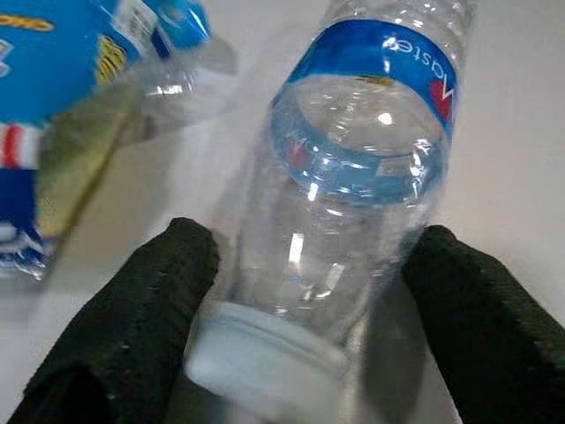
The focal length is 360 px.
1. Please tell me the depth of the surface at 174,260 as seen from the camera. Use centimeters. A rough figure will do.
Depth: 7 cm.
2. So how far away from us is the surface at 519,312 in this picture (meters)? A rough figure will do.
Around 0.06 m.
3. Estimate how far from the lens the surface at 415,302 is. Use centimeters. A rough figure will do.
About 9 cm from the camera.
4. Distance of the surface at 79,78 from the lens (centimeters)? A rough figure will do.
About 9 cm from the camera.
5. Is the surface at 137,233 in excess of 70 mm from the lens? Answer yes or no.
yes
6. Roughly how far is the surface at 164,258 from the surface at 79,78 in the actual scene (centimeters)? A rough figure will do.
I get 6 cm.
